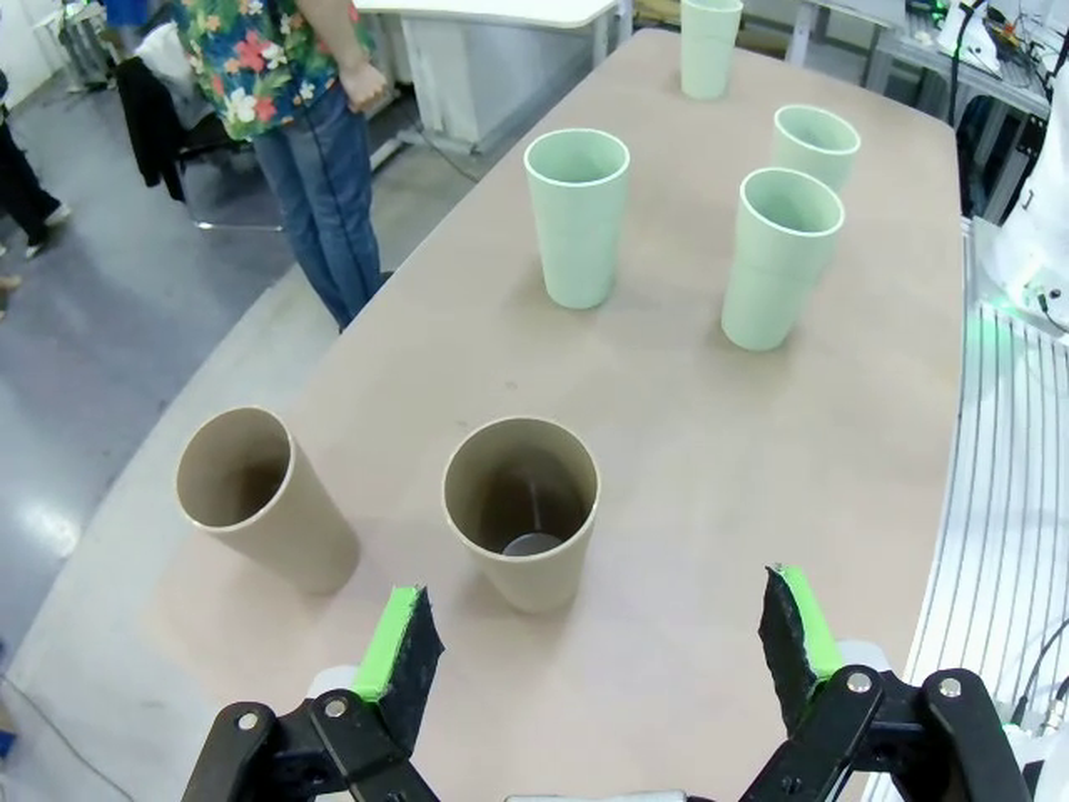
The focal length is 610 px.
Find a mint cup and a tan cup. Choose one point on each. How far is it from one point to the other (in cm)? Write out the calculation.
Mint cup: at (577, 166), depth ≈ 51.6 cm
Tan cup: at (251, 488), depth ≈ 39.5 cm
Gap across the image ≈ 36.5 cm
Depth gap = 51.6 - 39.5 = 12.1 cm
Straight-line distance = sqrt(gap across the image^2 + depth gap^2) = sqrt(36.5^2 + 12.1^2) = 38.5 cm
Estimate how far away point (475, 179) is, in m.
2.188
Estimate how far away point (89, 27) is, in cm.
287.3
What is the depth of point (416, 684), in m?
0.114
